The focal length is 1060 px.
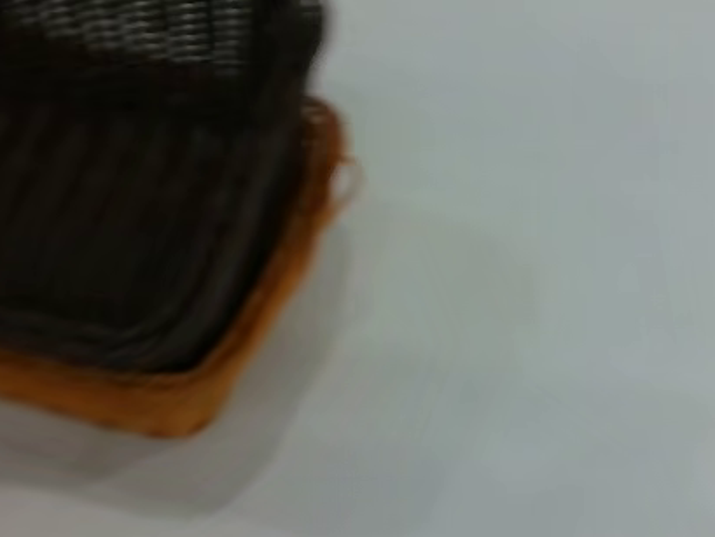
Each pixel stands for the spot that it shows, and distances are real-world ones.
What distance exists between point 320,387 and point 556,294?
0.14 metres

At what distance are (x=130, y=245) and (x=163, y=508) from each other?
0.14 meters

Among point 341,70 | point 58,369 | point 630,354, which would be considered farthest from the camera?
point 341,70

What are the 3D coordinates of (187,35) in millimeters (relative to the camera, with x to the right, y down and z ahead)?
(-82, -112, 529)

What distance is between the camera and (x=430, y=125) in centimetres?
63.8

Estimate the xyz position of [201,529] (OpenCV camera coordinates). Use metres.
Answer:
(-0.071, 0.120, 0.486)

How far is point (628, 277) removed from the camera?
57.3 centimetres

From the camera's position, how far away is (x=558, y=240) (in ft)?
1.93

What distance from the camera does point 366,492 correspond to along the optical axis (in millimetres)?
497

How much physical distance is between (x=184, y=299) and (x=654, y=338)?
26.7 cm

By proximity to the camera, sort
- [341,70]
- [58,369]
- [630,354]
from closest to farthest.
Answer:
[58,369], [630,354], [341,70]

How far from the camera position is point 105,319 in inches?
20.52

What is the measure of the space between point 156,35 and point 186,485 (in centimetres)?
21.9

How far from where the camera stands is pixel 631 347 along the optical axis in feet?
1.79

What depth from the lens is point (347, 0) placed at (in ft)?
2.30

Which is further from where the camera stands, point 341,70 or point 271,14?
point 341,70

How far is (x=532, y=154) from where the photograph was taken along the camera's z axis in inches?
24.59

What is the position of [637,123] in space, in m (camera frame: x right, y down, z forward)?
(0.168, -0.087, 0.642)

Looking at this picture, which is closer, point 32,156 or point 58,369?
point 58,369

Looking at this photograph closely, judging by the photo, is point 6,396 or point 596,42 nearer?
point 6,396

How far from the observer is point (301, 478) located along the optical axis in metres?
0.50

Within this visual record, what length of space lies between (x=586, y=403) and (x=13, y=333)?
275 mm

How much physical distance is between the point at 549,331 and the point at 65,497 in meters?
0.25
